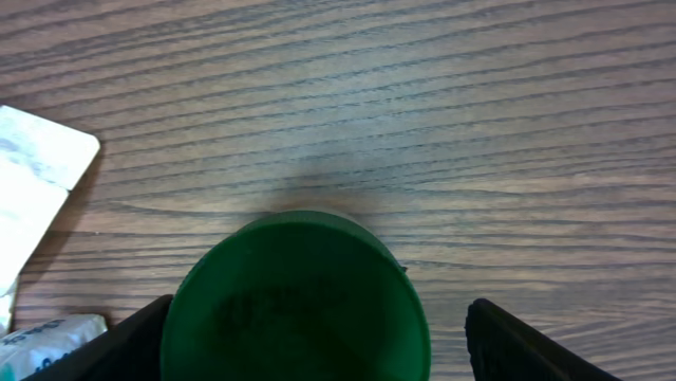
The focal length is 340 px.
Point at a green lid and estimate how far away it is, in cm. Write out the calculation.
Pixel: (297, 308)
Edge pixels: (175, 295), (416, 295)
Size in pixels = 416 − 175 = 241 px
Real size ≈ 5.7 cm
Depth = focal length × real size / size in pixels = 340 × 5.7 / 241 = 8.0 cm
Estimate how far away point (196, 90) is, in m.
0.17
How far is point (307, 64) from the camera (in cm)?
16.7
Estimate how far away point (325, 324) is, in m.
0.08
